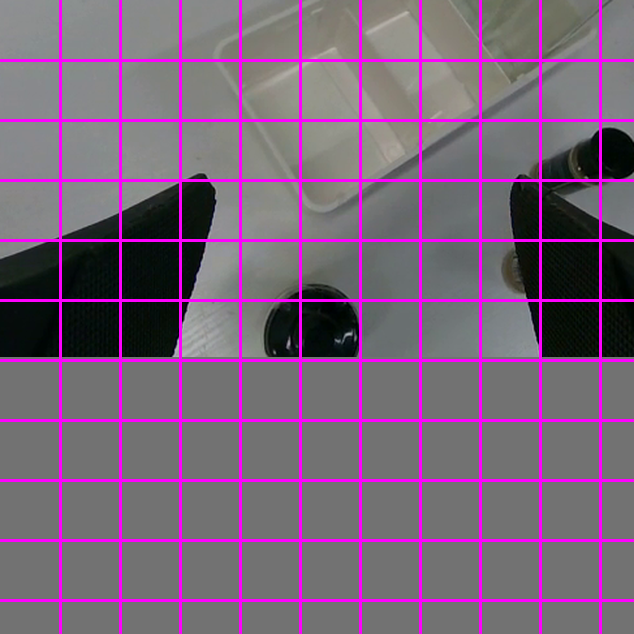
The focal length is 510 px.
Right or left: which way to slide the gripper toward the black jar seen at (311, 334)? Left
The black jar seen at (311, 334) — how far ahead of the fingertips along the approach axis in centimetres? 0.9 cm
